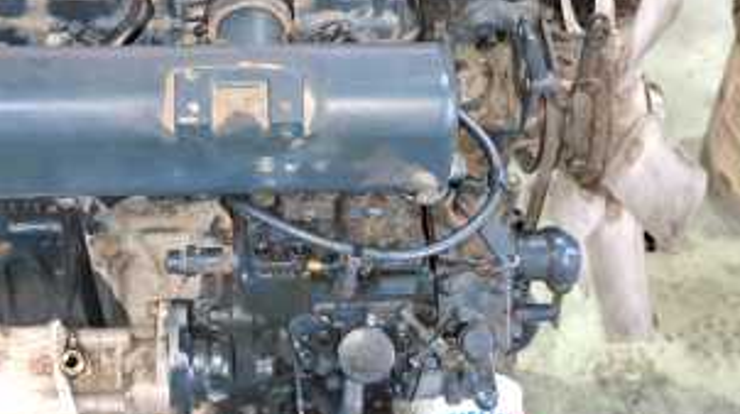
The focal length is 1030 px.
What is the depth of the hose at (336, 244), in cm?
68.0
